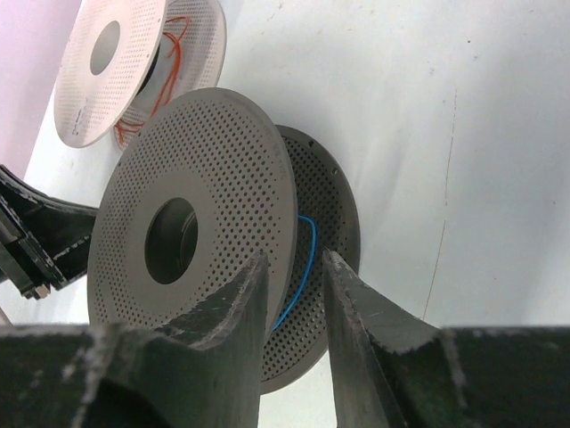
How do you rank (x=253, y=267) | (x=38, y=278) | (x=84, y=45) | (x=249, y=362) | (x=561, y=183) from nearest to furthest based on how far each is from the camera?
(x=249, y=362)
(x=253, y=267)
(x=561, y=183)
(x=38, y=278)
(x=84, y=45)

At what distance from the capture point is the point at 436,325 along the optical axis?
191 mm

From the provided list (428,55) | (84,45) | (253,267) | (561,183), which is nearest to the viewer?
(253,267)

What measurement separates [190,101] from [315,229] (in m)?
0.118

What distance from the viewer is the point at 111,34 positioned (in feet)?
1.247

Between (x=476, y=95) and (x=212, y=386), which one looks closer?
(x=212, y=386)

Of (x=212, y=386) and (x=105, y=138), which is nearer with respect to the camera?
(x=212, y=386)

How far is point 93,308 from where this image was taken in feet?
0.912

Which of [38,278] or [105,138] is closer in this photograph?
[38,278]

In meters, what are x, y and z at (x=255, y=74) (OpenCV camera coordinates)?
(-0.025, -0.118, 0.324)

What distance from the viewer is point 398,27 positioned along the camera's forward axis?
244 millimetres

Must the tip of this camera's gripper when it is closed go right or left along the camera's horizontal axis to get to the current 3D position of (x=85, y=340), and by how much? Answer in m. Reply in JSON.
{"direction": "left", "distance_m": 0.022}

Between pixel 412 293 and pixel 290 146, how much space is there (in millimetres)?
135

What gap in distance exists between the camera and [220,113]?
231 mm

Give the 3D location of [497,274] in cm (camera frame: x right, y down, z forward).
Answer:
(10.2, 2.9, 17.9)

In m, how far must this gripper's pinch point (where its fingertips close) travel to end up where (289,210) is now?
0.038

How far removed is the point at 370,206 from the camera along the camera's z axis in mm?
230

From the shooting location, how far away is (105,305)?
26.9 cm

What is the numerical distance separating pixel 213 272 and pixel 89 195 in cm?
34.1

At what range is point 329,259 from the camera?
13.1 cm

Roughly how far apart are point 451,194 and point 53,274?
0.288 metres

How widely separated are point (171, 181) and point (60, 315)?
1.041ft

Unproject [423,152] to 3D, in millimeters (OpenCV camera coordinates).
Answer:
(79, -35, 215)

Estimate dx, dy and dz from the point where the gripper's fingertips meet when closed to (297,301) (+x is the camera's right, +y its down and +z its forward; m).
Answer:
(0.004, 0.038, 0.093)

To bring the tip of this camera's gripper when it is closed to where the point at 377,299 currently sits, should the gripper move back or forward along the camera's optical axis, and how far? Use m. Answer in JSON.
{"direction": "back", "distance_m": 0.053}

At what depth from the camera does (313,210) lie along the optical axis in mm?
249

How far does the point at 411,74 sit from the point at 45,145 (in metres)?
0.594
